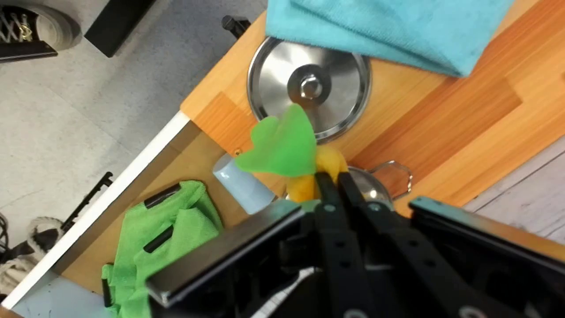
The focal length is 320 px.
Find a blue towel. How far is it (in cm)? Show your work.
Pixel: (430, 34)
Edges: (278, 38), (490, 38)
Size in the image = 490 - 278 = 212 px
Physical size ≈ 15.2 cm
Distance from the camera = focal length × physical size / size in the image = 320 × 15.2 / 212 = 22.9 cm
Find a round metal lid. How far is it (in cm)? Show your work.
Pixel: (312, 76)
Edges: (247, 80), (366, 103)
Size in the image = √((366 - 247)² + (103 - 80)²) = 121 px
Physical size ≈ 9.8 cm
Distance from the camera = focal length × physical size / size in the image = 320 × 9.8 / 121 = 25.9 cm
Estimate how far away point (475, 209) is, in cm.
30.0
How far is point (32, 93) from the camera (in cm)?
83.0
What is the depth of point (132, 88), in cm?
82.6
